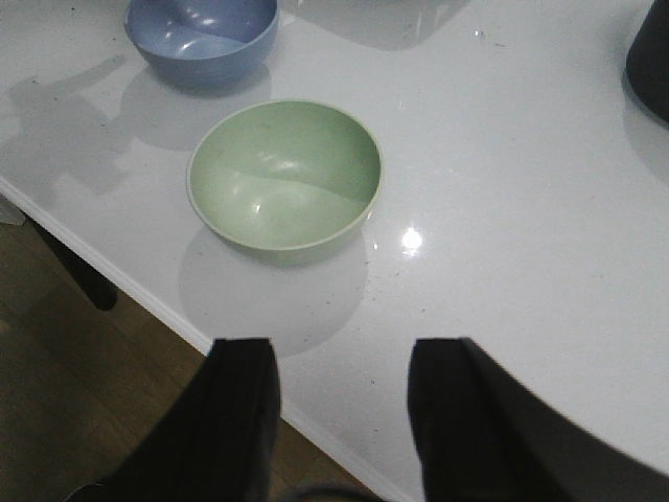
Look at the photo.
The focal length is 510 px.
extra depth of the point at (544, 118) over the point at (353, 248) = 72 millimeters
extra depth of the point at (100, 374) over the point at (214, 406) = 1042 millimeters
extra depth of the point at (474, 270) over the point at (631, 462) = 299 millimeters
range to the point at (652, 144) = 434 millimeters
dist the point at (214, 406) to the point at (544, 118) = 439 millimeters
